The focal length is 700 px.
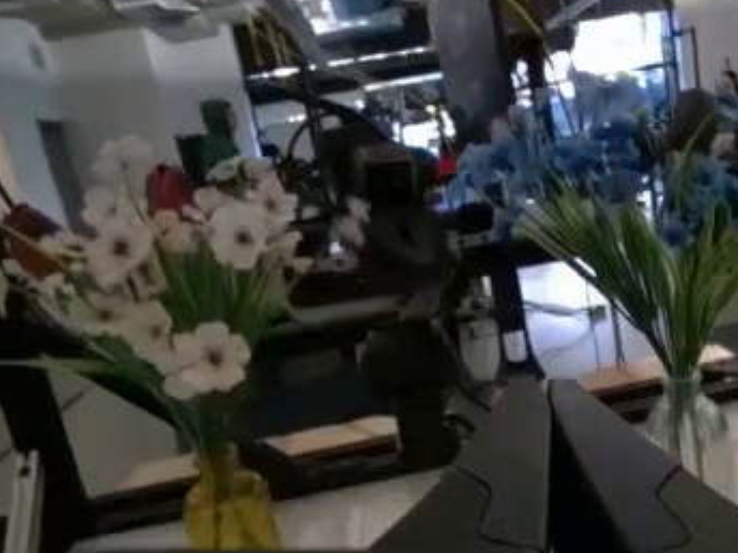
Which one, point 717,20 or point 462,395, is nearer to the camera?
point 462,395

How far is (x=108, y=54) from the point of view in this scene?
5.591m

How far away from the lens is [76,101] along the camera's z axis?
5.588 metres

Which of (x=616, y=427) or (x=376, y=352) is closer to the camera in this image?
(x=616, y=427)

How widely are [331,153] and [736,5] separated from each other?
562.5 centimetres

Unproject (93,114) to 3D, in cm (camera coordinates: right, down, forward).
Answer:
(-202.0, -120.6, 560.8)

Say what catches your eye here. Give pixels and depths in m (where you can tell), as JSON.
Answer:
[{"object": "red bud", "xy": [172, 187]}, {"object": "clear glass vase", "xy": [685, 425]}, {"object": "yellow vase", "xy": [228, 506], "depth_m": 0.529}]

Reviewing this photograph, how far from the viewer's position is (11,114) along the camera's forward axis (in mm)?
5516

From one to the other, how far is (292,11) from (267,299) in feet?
17.146

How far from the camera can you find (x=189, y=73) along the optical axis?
18.458ft

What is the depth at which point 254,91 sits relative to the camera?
5.565m

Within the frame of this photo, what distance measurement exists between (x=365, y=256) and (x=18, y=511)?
0.409 metres

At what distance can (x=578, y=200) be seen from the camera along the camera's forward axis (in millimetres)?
453

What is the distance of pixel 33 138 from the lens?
555.5cm

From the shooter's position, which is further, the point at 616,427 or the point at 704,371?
the point at 704,371

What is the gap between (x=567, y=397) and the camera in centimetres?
9.5

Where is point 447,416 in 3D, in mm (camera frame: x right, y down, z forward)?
(83, 146, 718)

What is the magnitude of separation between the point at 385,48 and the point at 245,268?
5329mm
